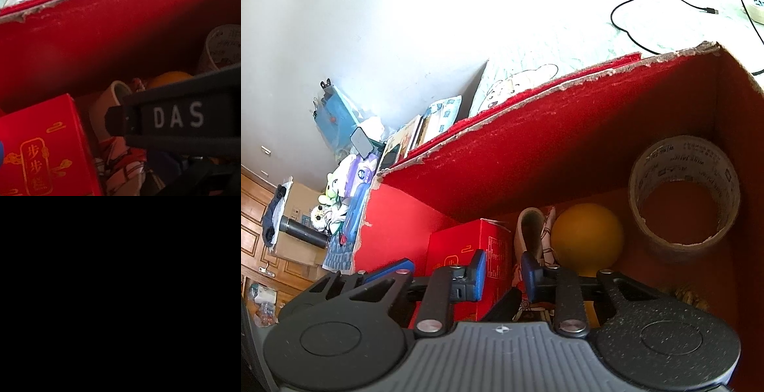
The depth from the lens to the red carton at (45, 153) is 175 mm.
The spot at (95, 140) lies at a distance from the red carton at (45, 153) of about 58 mm.
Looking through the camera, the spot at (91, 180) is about 165 mm away.
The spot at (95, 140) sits 222 mm from the camera.
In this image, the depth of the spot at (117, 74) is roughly 239 mm.
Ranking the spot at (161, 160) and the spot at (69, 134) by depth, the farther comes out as the spot at (69, 134).
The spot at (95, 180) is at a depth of 170 mm.
